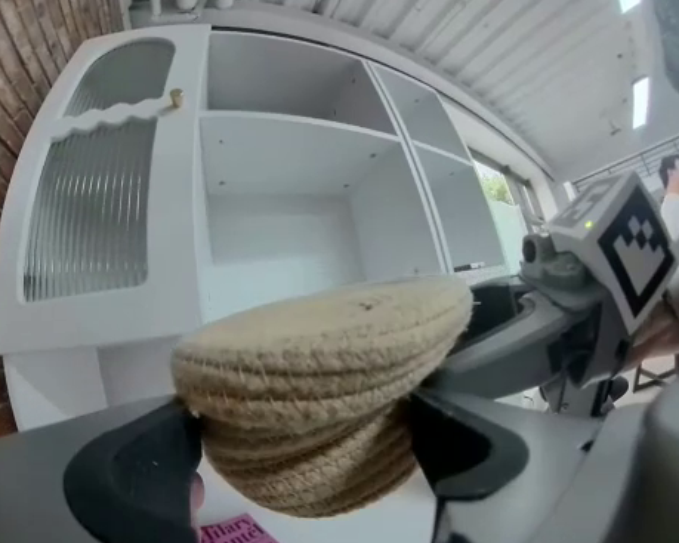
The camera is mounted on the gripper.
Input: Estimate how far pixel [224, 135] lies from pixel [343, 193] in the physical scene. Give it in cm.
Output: Roughly 36.7 cm in a straight line.
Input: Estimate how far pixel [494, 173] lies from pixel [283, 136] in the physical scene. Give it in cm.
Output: Roughly 308.3 cm in a straight line.
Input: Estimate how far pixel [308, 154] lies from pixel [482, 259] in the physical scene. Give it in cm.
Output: Roughly 52.7 cm in a straight line.
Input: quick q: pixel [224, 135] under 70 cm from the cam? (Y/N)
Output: Y
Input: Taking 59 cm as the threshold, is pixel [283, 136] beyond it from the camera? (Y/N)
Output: N
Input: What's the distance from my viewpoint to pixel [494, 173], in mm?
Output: Pixel [494, 173] sits about 2455 mm away.
